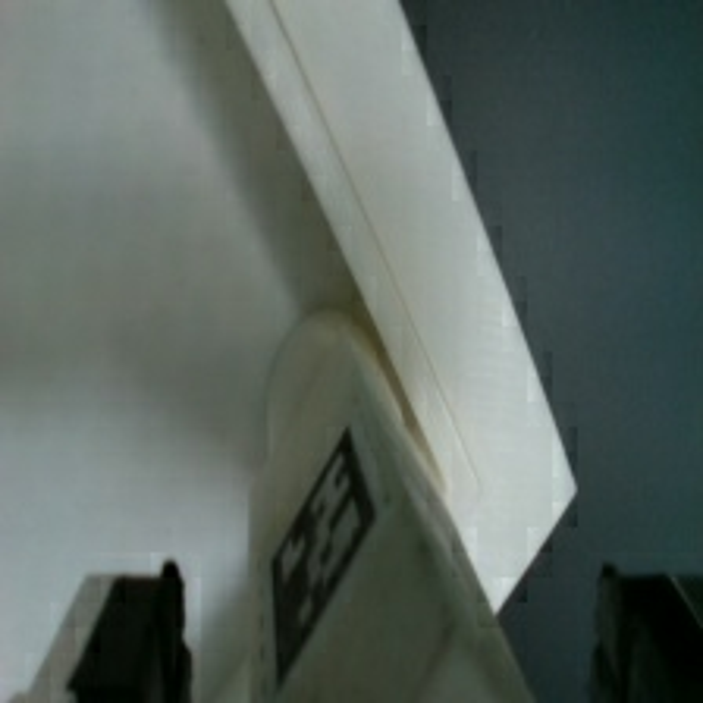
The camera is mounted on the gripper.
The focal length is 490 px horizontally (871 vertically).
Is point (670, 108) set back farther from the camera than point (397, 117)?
Yep
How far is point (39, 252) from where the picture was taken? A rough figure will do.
12 cm
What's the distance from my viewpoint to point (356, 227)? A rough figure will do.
11 cm
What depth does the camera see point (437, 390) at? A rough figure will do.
12 cm
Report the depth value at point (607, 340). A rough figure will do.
16 cm
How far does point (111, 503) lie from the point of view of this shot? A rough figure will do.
13 cm
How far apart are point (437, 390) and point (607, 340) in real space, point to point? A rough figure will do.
7 cm
